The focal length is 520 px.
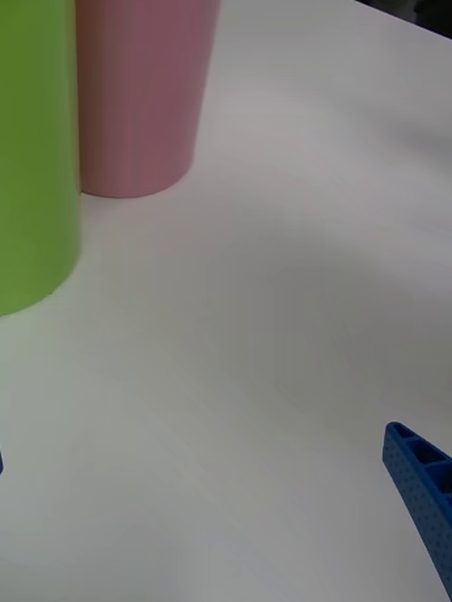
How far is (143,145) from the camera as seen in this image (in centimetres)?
42.0

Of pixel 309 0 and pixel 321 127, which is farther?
pixel 309 0

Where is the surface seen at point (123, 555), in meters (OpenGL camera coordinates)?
(-0.056, -0.139, -0.278)

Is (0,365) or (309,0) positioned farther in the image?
(309,0)

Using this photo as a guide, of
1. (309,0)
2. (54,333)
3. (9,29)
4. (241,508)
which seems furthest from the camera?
(309,0)

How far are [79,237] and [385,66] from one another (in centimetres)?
51.0

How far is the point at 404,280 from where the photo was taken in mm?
435

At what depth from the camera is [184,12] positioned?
1.133 feet

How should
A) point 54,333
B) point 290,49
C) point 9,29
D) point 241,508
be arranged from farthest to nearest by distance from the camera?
1. point 290,49
2. point 54,333
3. point 241,508
4. point 9,29

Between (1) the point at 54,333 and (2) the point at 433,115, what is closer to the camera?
(1) the point at 54,333

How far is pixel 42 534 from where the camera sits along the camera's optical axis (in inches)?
11.00

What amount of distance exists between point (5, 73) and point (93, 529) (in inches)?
9.49

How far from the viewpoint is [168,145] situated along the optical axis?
17.16 inches

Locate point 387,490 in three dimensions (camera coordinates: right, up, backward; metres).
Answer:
(0.099, -0.116, -0.322)

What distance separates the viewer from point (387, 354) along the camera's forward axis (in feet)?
1.26

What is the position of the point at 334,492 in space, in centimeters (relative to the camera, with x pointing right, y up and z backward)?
(6.5, -11.6, -31.5)

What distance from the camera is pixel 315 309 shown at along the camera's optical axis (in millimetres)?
405

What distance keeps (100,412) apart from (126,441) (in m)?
0.03

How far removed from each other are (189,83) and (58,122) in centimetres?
15.4

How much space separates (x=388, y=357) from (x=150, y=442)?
184 millimetres

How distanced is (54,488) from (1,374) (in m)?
0.09

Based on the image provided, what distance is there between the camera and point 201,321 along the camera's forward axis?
0.39 meters

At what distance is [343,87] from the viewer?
637mm
